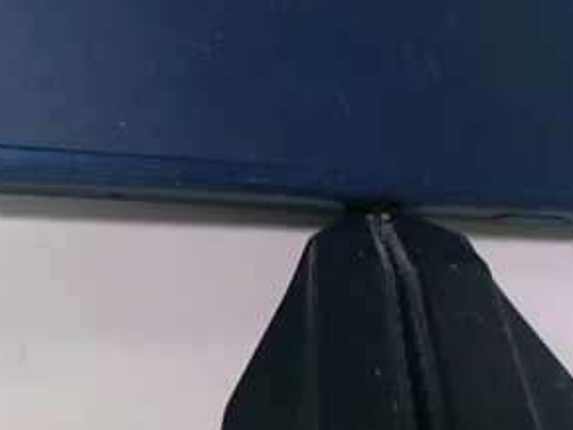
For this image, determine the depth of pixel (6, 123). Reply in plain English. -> The estimated depth of pixel (6, 123) from the camera is 8.6 centimeters.
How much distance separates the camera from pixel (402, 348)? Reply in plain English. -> By my estimate, pixel (402, 348) is 6.7 centimeters from the camera.
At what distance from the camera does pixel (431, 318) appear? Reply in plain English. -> By my estimate, pixel (431, 318) is 6.8 centimeters from the camera.
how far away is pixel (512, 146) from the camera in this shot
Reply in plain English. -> The depth of pixel (512, 146) is 10.4 centimeters.
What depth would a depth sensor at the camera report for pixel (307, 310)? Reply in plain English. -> From where the picture was taken, pixel (307, 310) is about 7.0 centimeters away.
